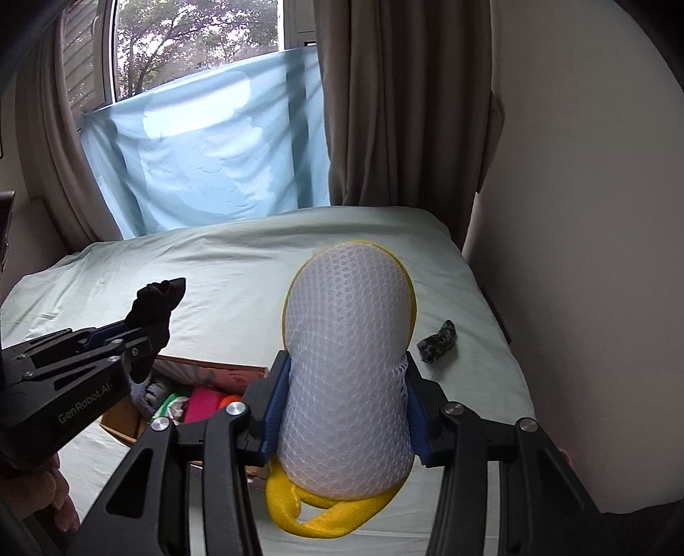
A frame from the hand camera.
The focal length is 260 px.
deeper object, the spot at [398, 351] vs the spot at [429, 222]: spot at [429, 222]
depth to the spot at [234, 429] (centimetres): 6.8
depth reading for the spot at [206, 156] (centimetres): 90.2
